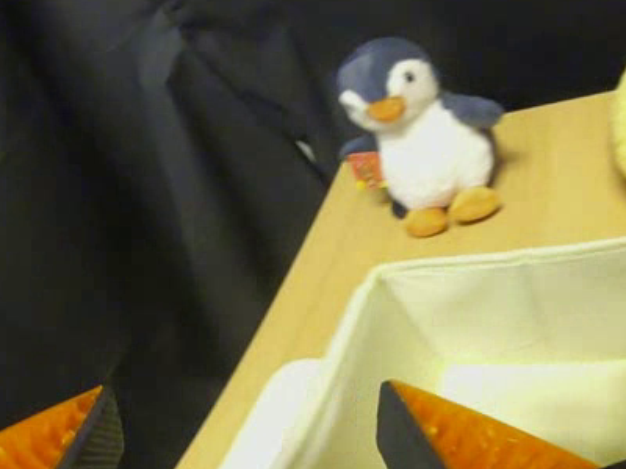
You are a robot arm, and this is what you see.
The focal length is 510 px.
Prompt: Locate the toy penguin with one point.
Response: [420, 135]

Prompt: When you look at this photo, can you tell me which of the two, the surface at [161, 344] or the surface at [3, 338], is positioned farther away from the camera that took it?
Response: The surface at [161, 344]

